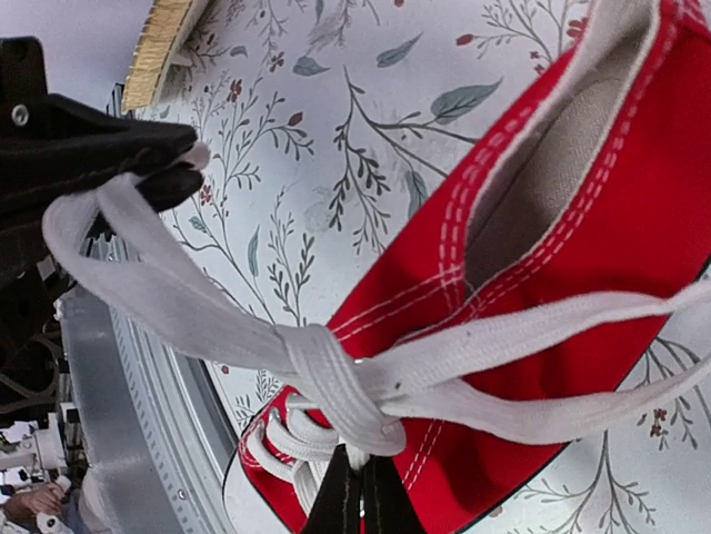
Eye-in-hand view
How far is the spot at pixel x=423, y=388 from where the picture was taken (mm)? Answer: 68
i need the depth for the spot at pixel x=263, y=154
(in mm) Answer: 210
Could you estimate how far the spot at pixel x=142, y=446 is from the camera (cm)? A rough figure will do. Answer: 31
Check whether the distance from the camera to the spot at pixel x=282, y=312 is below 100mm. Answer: No.
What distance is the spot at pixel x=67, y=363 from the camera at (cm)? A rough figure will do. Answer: 61
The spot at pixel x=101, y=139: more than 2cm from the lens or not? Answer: Yes.
